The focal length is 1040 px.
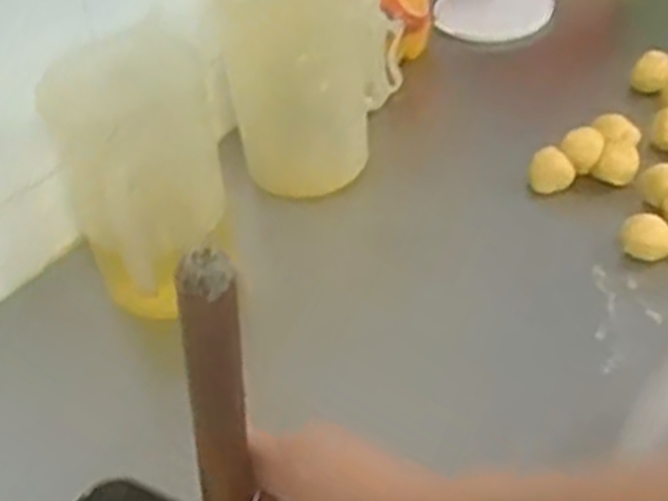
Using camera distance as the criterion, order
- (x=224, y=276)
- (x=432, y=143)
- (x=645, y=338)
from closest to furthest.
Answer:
(x=224, y=276) → (x=645, y=338) → (x=432, y=143)

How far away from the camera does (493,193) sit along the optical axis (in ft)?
3.258

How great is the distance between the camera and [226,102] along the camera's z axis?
3.304 feet

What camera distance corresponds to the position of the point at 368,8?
98.5 centimetres

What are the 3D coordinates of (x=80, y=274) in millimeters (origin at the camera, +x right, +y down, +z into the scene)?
(-215, 21, 880)

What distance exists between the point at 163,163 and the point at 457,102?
0.413 metres

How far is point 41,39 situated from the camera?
84.6 cm

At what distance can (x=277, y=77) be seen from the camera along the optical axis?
913mm

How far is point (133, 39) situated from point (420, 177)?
0.324 metres

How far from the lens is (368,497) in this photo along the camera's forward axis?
18.54 inches

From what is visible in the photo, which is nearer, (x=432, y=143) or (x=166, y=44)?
(x=166, y=44)

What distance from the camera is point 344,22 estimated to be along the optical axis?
932 millimetres

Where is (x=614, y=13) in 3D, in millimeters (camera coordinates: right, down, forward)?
(337, -284, 1282)

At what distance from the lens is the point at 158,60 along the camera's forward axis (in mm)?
827

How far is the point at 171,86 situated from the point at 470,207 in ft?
1.013

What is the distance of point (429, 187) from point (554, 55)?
0.980ft

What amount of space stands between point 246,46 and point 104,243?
0.716 ft

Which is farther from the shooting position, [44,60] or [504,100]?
[504,100]

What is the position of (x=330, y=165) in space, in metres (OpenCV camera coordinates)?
(-0.003, -0.078, 0.966)

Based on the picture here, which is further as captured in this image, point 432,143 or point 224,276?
point 432,143

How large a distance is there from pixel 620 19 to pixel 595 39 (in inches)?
2.13

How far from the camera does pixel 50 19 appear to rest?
850 millimetres

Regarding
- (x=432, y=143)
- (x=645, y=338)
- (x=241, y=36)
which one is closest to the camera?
(x=645, y=338)
